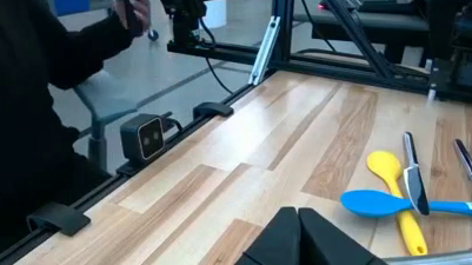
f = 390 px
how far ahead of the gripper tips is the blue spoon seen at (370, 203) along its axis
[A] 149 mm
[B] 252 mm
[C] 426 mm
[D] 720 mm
[B] 252 mm

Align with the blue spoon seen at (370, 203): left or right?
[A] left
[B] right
[B] right

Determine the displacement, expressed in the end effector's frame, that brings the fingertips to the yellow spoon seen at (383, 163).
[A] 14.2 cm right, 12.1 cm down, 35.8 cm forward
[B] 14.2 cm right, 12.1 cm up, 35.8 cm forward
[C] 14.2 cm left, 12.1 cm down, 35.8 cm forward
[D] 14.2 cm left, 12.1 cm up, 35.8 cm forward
[A] 14.2 cm right, 12.1 cm down, 35.8 cm forward

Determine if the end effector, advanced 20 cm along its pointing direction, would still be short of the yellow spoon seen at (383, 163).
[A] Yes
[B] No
[A] Yes

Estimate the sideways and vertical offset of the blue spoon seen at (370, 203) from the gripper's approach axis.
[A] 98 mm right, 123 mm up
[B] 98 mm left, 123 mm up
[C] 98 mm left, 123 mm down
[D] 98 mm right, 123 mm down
[D] 98 mm right, 123 mm down

